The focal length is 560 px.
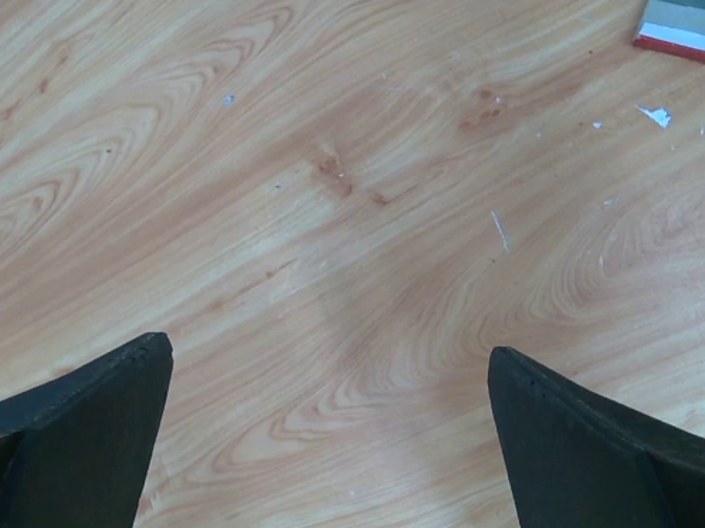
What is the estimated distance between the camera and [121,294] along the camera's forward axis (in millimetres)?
340

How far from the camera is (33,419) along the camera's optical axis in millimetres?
84

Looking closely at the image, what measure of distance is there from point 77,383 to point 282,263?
21.8 cm

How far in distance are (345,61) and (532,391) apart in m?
0.249

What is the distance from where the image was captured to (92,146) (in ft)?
1.150

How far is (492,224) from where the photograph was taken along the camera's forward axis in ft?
0.969

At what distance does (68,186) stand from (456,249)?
0.817 feet

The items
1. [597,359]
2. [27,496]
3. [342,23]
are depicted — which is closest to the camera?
[27,496]

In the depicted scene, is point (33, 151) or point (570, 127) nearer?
point (570, 127)

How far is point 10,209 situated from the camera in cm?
36.2

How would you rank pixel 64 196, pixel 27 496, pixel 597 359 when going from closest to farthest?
pixel 27 496
pixel 597 359
pixel 64 196

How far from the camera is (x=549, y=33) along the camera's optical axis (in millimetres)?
295

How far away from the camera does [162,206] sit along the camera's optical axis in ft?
1.106

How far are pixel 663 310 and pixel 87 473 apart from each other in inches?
10.58

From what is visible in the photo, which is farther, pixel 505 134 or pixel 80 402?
pixel 505 134

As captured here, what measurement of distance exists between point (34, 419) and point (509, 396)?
10.0 cm

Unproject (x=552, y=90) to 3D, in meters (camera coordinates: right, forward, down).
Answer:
(0.103, 0.293, -0.090)

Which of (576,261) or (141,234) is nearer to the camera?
(576,261)

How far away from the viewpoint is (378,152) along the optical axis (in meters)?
0.310

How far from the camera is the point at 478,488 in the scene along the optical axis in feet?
0.947

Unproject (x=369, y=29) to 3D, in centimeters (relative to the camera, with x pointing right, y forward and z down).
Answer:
(0.9, 31.5, -13.2)

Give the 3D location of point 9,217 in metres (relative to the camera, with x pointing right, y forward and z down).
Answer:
(-0.231, 0.362, -0.031)

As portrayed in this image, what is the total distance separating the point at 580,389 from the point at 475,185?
200 millimetres
